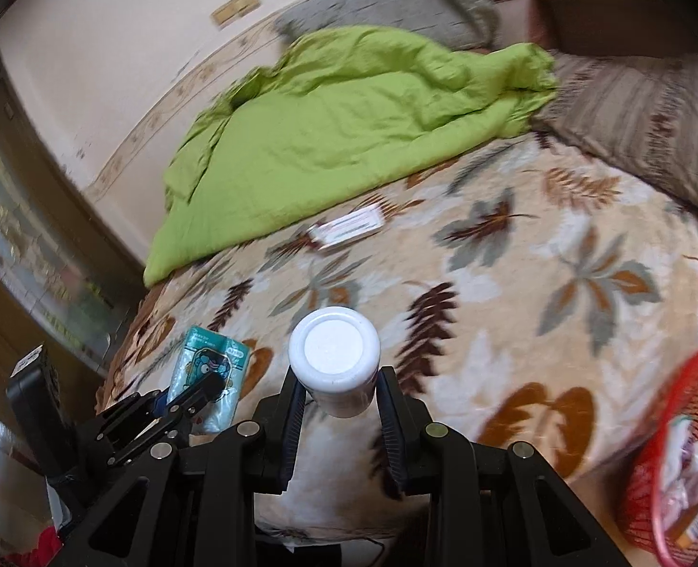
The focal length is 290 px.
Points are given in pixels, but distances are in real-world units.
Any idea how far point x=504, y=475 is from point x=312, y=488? Looks like 23 cm.
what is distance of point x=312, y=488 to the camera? It's 23 cm away.
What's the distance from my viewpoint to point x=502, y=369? 22 cm, roughly.
